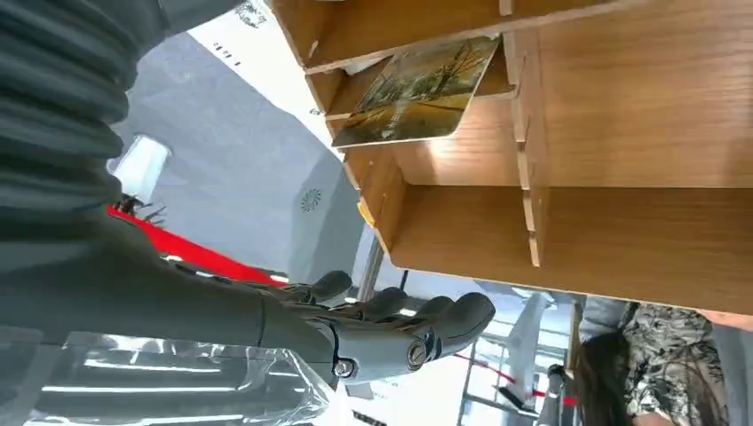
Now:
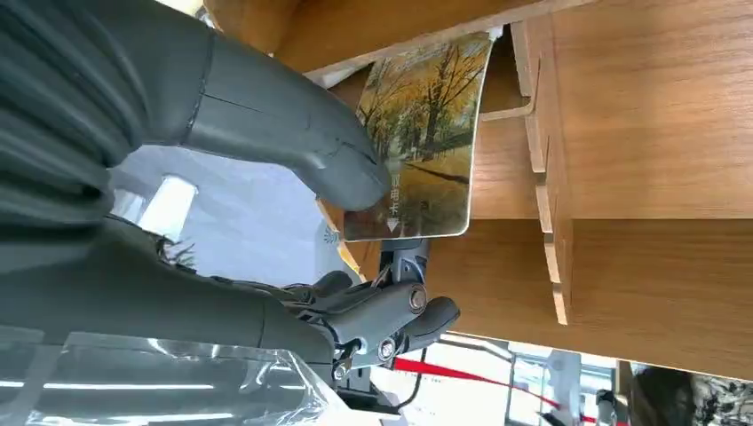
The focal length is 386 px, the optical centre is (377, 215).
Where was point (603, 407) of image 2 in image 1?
[553, 380]
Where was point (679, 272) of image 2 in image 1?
[615, 219]
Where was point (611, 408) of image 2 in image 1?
[560, 380]
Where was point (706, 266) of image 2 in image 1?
[635, 215]
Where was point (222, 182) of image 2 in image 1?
[197, 145]
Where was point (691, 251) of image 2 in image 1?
[626, 203]
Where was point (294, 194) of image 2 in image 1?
[271, 163]
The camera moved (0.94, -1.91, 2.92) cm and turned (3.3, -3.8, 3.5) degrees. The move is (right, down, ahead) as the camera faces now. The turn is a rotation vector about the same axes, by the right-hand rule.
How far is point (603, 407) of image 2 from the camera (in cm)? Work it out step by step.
In image 1: (553, 380)
Lens distortion: small
Without the rotation = (553, 380) rotated by (-3.3, 3.8, -3.5) degrees = (601, 401)
Parallax in y = 401 - 407 = -6 px, too small to triangulate
Depth by eye ≈ 173.0 cm
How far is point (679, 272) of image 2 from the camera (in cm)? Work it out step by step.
In image 1: (615, 219)
Lens distortion: small
Without the rotation = (615, 219) rotated by (-3.3, 3.8, -3.5) degrees = (653, 226)
Parallax in y = 226 - 272 = -46 px
Pixels from centre = 226 - 215 = 11 px
Depth = (focal length · move down - pixels from centre · move ahead) / parallax = (386 · (-1.91) - 11 · 2.92) / (-46) = (-737.26 - 32.12) / (-46) = -769.38 / (-46) = 16.7 cm
